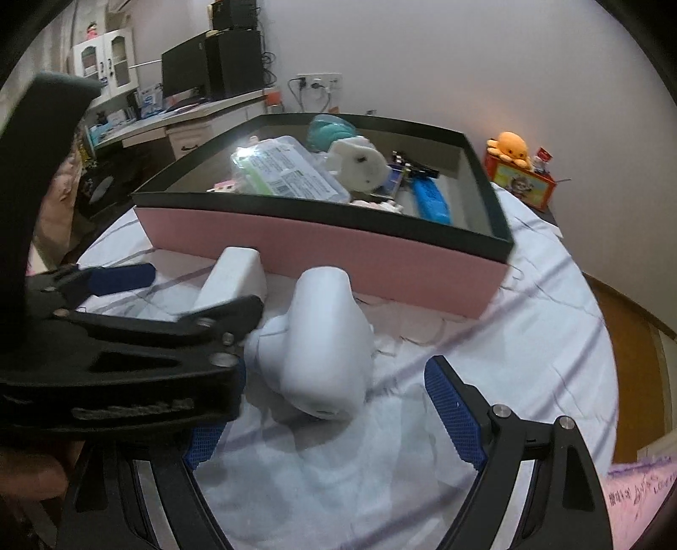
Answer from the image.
What's the spatial distance between the white rectangular charger block at (x=235, y=277) and the orange plush at (x=510, y=148)?
A string stretched from the white rectangular charger block at (x=235, y=277) to the orange plush at (x=510, y=148) would measure 44.4 in.

From pixel (x=120, y=381), how far is pixel (x=181, y=390)?
The distance of pixel (x=120, y=381) from pixel (x=181, y=390) is about 0.7 in.

Find the distance between the orange plush at (x=510, y=148) and the camera.
From where the picture was taken, the orange plush at (x=510, y=148) is about 29.4 in away.

Could you estimate how far pixel (x=120, y=381) is from the camera?
From the lens, pixel (x=120, y=381) is about 1.9 in away.

Quick one: depth of the white rectangular charger block at (x=235, y=277)?
Looking through the camera, the white rectangular charger block at (x=235, y=277) is about 5.0 in away.

Measure how far pixel (x=275, y=178) and pixel (x=416, y=257) are from each other.
The distance separating pixel (x=275, y=178) and pixel (x=416, y=257) is roughly 4.5 in.

Would you say pixel (x=181, y=390) sits under 4 in away from the camera?
Yes.

